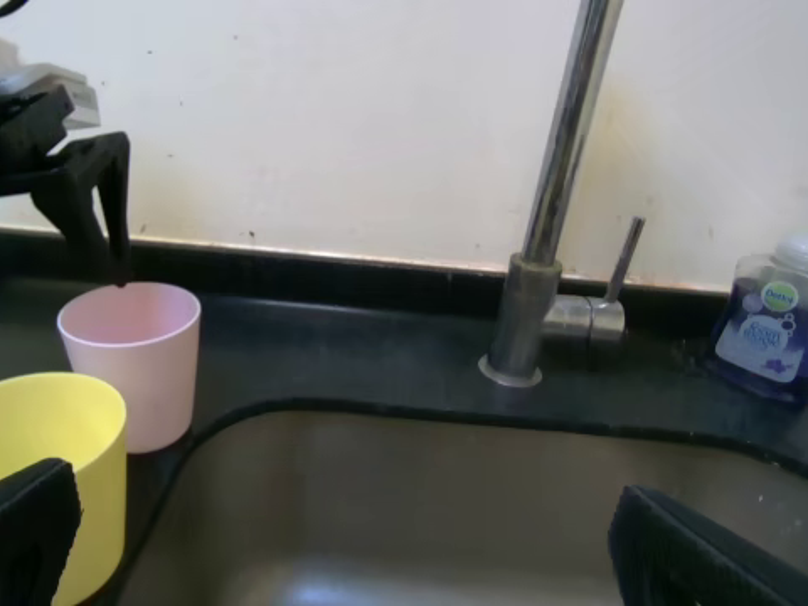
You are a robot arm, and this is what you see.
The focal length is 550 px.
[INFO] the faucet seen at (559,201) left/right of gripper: right
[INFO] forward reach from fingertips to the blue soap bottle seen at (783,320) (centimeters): 26.4
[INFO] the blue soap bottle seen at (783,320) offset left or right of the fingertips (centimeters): 28.9 right
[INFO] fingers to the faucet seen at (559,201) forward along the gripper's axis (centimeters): 26.7
